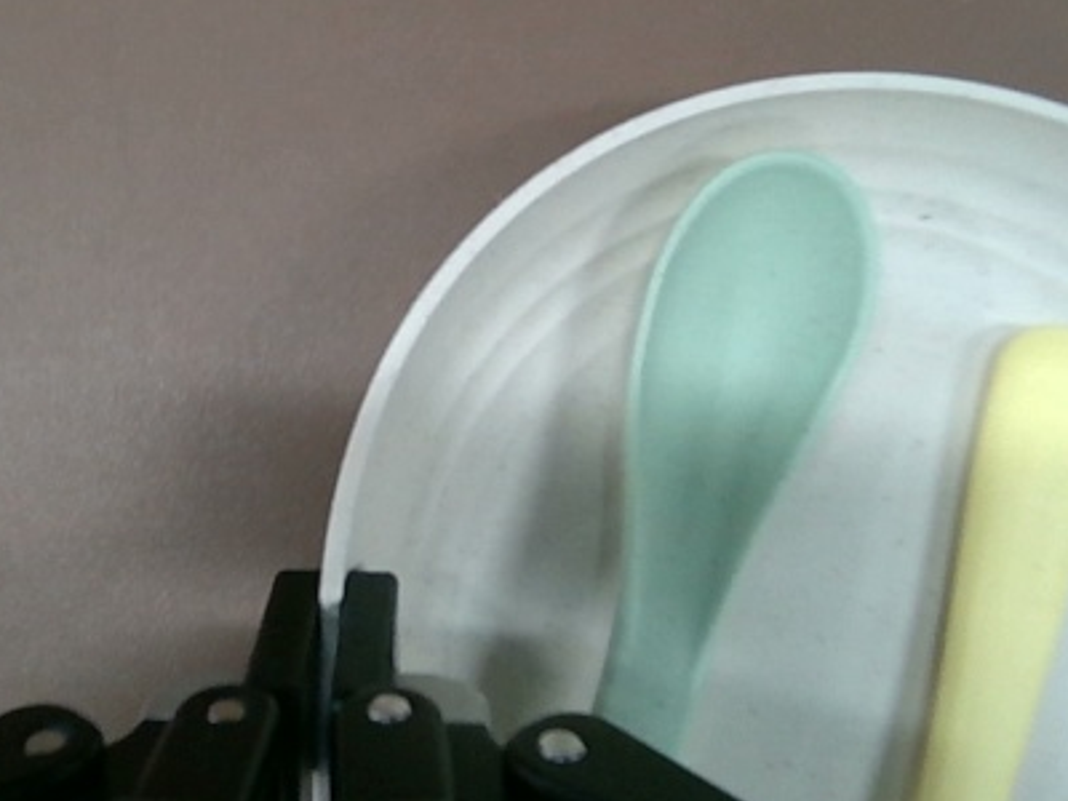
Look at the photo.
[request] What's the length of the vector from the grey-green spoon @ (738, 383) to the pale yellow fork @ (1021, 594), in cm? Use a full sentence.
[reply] The 3D distance between the grey-green spoon @ (738, 383) and the pale yellow fork @ (1021, 594) comes to 6.0 cm.
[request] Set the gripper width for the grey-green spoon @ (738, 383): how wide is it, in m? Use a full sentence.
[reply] Width-wise, the grey-green spoon @ (738, 383) comes in at 0.031 m.
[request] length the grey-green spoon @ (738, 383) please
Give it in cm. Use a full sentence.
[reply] The maximum extent of the grey-green spoon @ (738, 383) is roughly 9.0 cm.
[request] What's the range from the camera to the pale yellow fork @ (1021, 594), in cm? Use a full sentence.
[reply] The estimated depth of the pale yellow fork @ (1021, 594) from the camera is 17.7 cm.
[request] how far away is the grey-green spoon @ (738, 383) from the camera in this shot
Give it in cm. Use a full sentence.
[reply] The camera sees the grey-green spoon @ (738, 383) at a depth of 18.4 cm.
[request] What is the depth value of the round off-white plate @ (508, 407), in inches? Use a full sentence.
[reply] Along the camera's viewing axis, the round off-white plate @ (508, 407) is 7.1 in out.
